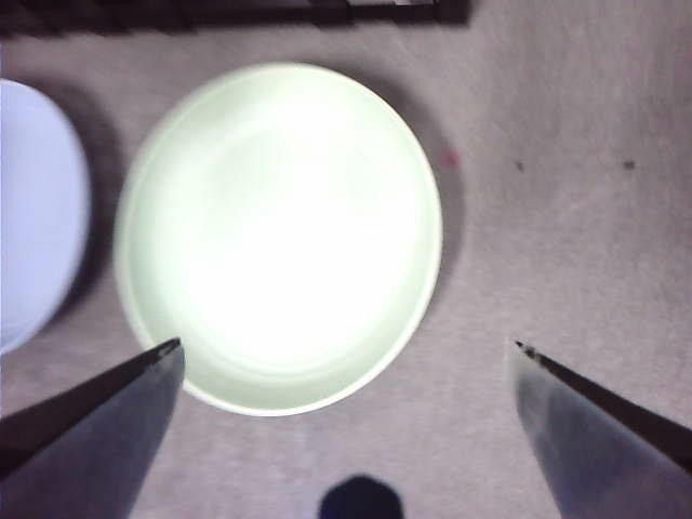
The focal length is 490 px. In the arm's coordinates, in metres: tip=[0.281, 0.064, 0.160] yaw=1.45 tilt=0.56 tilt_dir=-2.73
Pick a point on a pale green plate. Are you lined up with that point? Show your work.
Pale green plate: at (279, 226)
Going straight down, the gripper lands at: (430, 330)
Offset right in the image ≈ -0.093 m
Offset up in the image ≈ 0.061 m
Image right, in the arm's axes = (cos(yaw), sin(yaw)) = (cos(1.45), sin(1.45)) = (0.121, 0.993)
Image up, in the arm's axes = (-sin(yaw), cos(yaw)) = (-0.993, 0.121)
Move = offset right × image right + offset up × image up = -0.093 × (0.121, 0.993) + 0.061 × (-0.993, 0.121) = (-0.072, -0.085) m
Goal = tip + move = (0.281, 0.064) + (-0.072, -0.085) = (0.209, -0.021) m
Length of the move = √((-0.072)² + (-0.085)²) = 0.111 m
Lined up (within 0.02 m)? 0.111 ≥ 0.02, so no
